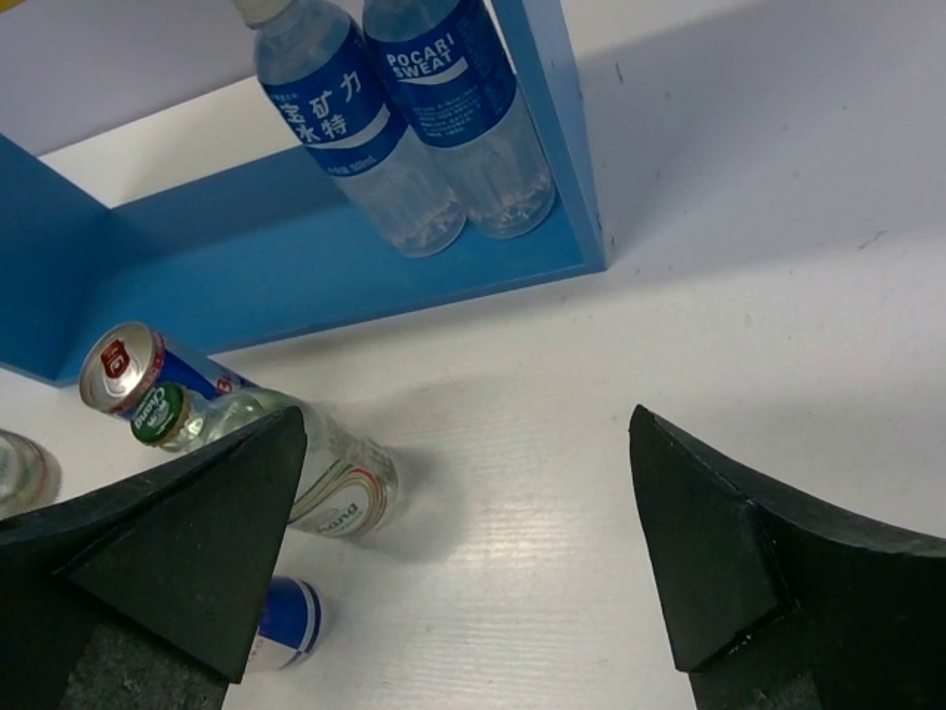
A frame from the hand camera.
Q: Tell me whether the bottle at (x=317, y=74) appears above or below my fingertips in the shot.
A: above
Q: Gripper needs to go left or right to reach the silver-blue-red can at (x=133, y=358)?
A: left
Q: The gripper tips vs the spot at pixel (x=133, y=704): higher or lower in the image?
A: higher
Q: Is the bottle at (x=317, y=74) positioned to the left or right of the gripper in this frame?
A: left
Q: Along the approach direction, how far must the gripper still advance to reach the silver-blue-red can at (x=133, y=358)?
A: 113 mm
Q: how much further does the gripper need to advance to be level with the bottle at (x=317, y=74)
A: 212 mm
